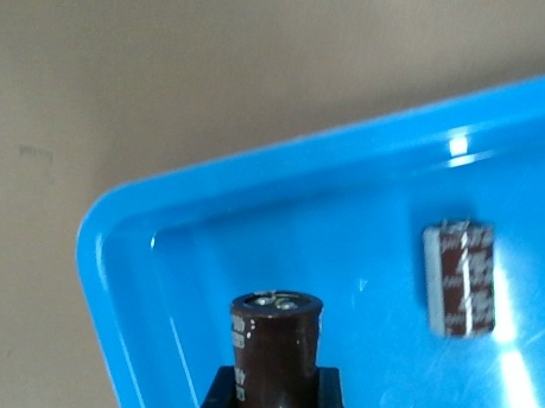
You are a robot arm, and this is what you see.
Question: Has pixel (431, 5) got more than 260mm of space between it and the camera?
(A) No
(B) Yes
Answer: (A) No

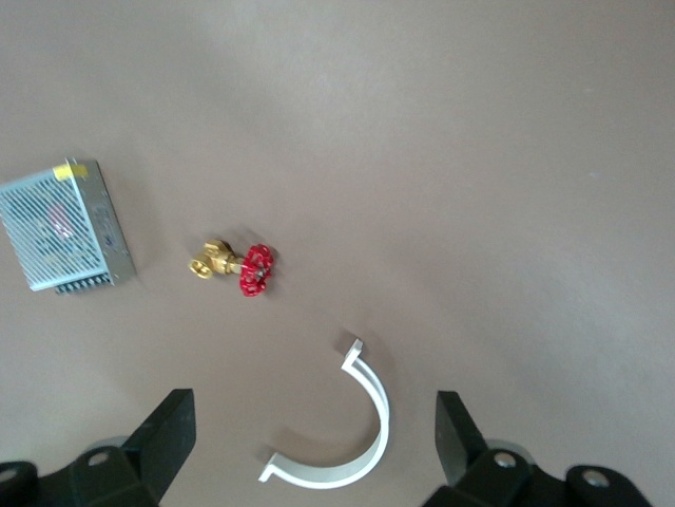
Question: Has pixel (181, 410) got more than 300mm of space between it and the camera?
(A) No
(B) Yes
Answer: (A) No

